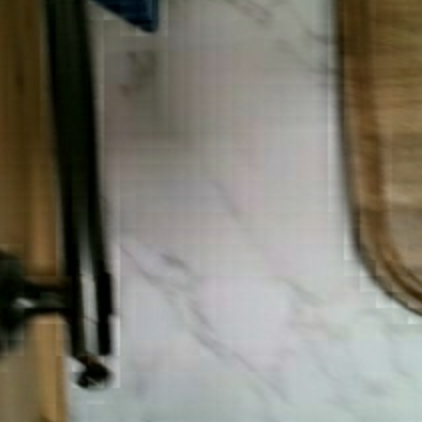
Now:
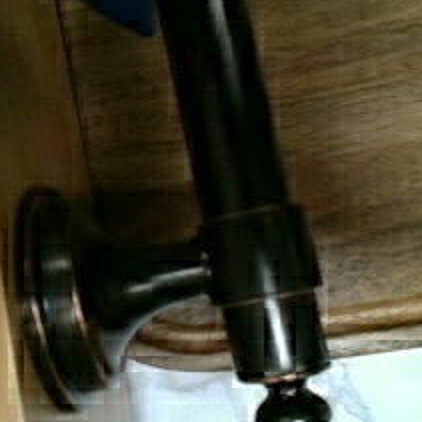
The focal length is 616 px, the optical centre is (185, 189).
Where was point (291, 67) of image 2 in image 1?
out of view
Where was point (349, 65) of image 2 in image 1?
out of view
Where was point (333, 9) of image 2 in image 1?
out of view
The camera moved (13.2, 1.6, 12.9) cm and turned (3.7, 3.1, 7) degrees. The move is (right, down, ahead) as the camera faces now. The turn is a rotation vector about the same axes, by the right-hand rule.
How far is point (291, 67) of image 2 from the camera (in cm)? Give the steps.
In image 1: out of view, so can't triangulate
Depth ≈ 21.4 cm
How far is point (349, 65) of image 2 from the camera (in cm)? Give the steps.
In image 1: out of view, so can't triangulate
Depth ≈ 21.1 cm
